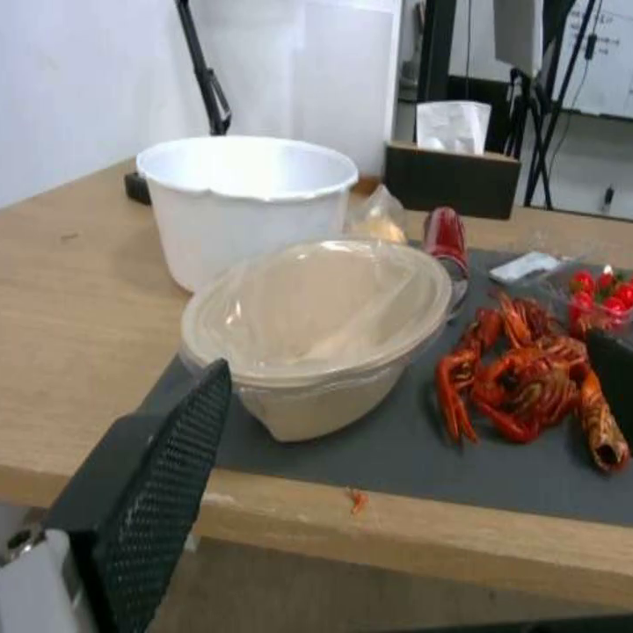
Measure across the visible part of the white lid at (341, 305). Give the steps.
Real span ≈ 19.6 cm
Opposite edges: (183, 343), (449, 280)
Span in pixels = sqrt((449 - 183)^2 + (343 - 280)^2) = 273 px
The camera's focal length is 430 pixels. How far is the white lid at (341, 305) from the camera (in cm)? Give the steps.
Distance from the camera = focal length * real span / span in pixels = 430 * 19.6 / 273 = 30.9 cm
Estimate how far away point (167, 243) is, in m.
0.429
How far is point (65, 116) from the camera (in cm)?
84.8
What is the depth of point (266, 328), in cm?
28.7
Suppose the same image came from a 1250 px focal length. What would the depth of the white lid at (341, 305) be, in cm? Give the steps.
Distance from the camera = focal length * real span / span in pixels = 1250 * 19.6 / 273 = 89.7 cm
